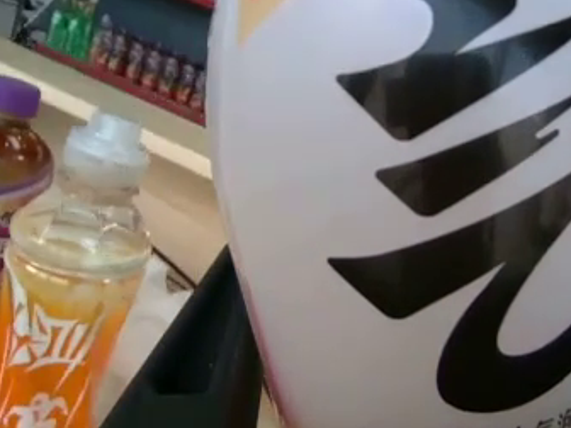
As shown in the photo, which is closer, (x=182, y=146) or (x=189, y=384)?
(x=189, y=384)

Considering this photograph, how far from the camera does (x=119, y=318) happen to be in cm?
32.8

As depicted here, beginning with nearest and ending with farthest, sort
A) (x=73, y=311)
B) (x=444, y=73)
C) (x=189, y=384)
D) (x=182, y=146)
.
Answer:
(x=444, y=73) < (x=189, y=384) < (x=73, y=311) < (x=182, y=146)

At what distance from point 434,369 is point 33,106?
36.9 cm

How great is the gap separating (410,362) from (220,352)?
0.110ft

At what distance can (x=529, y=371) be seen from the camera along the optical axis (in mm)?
69

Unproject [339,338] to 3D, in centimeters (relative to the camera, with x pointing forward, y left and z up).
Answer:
(7.2, -0.7, -1.6)

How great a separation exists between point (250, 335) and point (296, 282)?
0.028m

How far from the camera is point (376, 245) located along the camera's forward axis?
65 mm

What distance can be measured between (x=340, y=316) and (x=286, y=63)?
0.031 metres

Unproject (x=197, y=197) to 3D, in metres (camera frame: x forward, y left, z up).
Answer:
(0.692, 0.100, 0.018)

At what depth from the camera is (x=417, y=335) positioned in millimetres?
68

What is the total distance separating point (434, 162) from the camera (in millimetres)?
60

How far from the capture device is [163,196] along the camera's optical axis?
0.713 metres

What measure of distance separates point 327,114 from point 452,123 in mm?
14

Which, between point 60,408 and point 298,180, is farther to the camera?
point 60,408

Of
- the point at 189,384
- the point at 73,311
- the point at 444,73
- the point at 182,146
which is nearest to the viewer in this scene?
the point at 444,73

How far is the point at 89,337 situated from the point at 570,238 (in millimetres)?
295

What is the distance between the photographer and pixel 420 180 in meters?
0.061

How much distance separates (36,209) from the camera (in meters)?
0.305

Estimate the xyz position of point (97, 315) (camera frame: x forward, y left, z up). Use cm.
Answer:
(31.2, 9.7, -5.4)

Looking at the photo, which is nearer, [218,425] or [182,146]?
[218,425]

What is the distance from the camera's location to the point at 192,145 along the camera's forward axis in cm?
61.5
